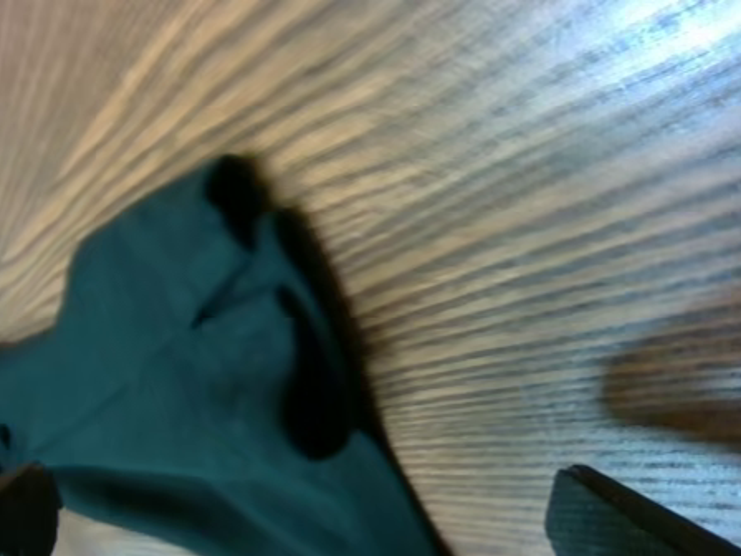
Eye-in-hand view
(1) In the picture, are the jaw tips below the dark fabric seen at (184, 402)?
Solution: Yes
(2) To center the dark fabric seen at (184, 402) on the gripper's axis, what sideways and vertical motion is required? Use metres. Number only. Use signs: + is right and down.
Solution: [-0.045, 0.050]
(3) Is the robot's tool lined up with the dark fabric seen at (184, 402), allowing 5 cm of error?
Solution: No
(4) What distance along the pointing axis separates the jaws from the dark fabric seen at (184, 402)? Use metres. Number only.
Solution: 0.096
